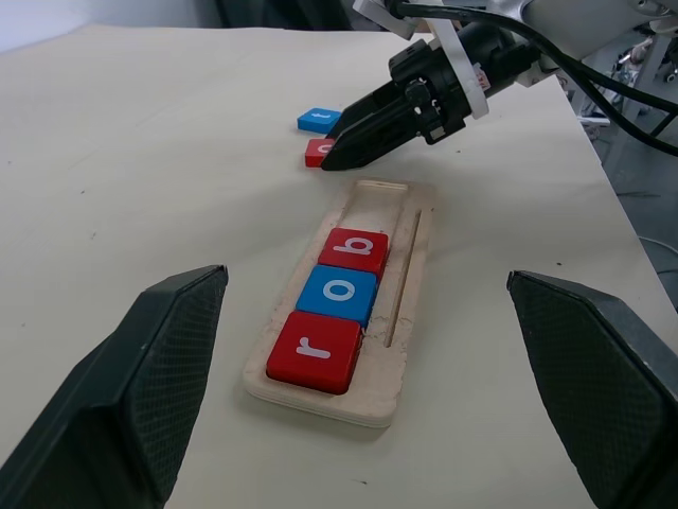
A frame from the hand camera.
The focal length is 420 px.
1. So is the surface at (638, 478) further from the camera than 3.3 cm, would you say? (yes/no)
Yes
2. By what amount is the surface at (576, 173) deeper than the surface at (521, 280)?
About 21.1 cm
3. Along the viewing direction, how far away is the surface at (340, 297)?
About 19.1 cm
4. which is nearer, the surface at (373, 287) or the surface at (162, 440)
The surface at (162, 440)
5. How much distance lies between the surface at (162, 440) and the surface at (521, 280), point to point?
About 8.1 cm
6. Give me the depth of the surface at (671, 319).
About 19.7 cm
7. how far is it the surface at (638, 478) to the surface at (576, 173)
About 29.6 cm
